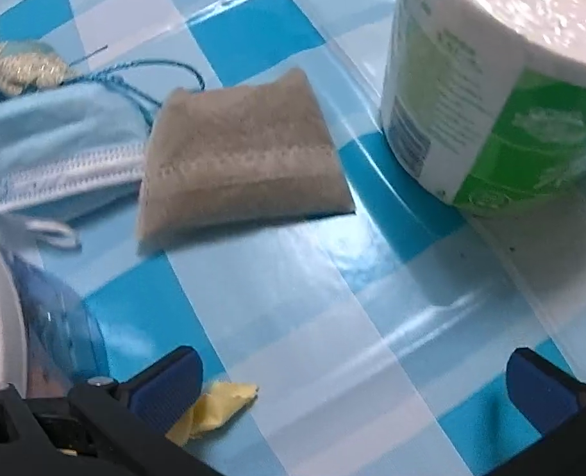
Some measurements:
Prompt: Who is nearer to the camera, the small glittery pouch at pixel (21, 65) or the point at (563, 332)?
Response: The point at (563, 332)

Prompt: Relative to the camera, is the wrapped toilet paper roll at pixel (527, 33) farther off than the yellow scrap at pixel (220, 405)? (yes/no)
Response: No

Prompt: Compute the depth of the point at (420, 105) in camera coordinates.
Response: 15.2 cm

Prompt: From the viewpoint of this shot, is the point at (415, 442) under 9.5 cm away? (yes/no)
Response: No

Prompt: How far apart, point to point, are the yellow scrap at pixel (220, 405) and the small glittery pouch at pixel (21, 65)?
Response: 18.3 cm

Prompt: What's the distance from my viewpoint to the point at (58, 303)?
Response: 16.7 cm

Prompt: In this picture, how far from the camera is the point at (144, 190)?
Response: 18.7 cm

